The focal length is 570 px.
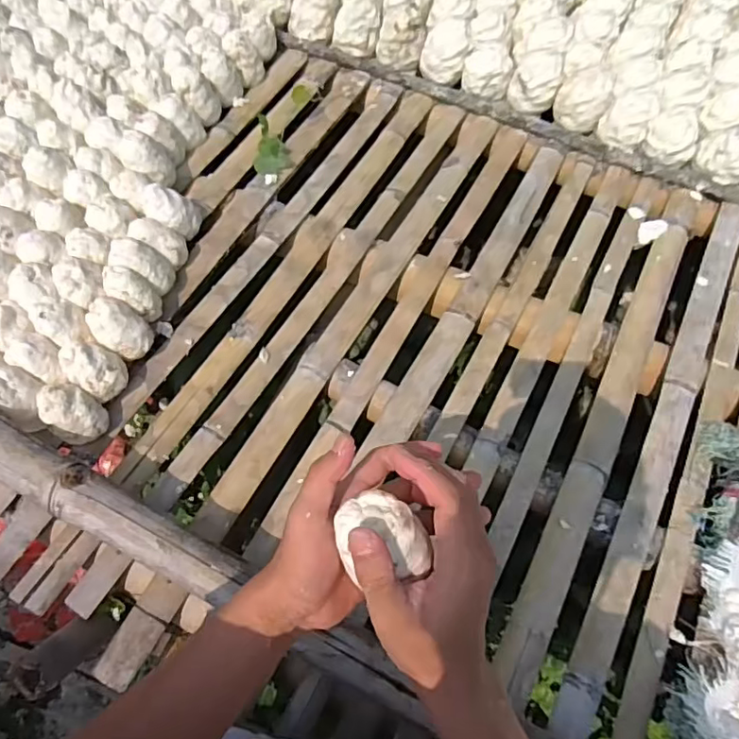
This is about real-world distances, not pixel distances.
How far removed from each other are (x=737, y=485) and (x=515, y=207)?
0.515 m

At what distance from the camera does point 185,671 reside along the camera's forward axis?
340mm

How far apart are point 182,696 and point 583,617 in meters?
0.484

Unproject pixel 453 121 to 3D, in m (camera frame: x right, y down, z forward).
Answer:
(0.132, -0.436, 1.097)

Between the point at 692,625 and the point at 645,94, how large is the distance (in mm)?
841

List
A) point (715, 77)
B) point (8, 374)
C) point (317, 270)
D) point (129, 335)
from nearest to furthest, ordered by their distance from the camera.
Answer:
1. point (8, 374)
2. point (129, 335)
3. point (317, 270)
4. point (715, 77)

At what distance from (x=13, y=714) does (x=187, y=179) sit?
3.982ft

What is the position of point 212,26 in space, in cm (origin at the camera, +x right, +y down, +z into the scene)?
(-29.4, -60.6, 103.9)

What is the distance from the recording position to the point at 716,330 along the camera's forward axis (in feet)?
3.071

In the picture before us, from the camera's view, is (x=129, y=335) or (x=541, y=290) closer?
(x=129, y=335)

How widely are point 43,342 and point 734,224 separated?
1.081 meters

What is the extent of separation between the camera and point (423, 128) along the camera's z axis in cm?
109.3

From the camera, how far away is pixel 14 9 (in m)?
0.963

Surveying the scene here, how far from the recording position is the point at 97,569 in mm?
579

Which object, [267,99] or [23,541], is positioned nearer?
[23,541]

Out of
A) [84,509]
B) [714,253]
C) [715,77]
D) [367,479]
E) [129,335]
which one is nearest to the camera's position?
[367,479]

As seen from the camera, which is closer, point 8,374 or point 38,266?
point 8,374

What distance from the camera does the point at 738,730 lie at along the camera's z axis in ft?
1.987

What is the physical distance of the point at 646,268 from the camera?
98.3 centimetres

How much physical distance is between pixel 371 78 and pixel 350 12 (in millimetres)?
114

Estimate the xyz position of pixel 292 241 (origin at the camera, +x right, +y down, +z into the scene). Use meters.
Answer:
(-0.130, -0.195, 0.895)

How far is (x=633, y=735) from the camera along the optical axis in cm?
60.4

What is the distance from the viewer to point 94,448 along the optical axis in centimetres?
65.4
